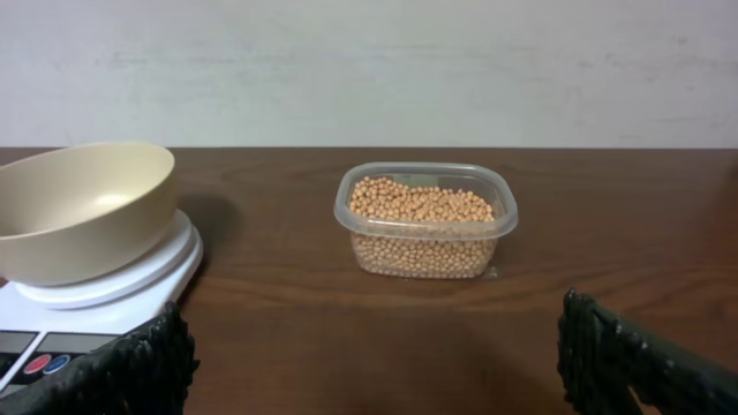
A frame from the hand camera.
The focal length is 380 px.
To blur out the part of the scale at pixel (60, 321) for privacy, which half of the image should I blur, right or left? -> left
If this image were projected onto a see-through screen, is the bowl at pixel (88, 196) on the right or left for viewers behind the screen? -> right
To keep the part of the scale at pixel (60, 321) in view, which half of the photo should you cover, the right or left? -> right
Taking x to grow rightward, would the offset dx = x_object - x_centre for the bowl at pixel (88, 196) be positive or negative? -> negative
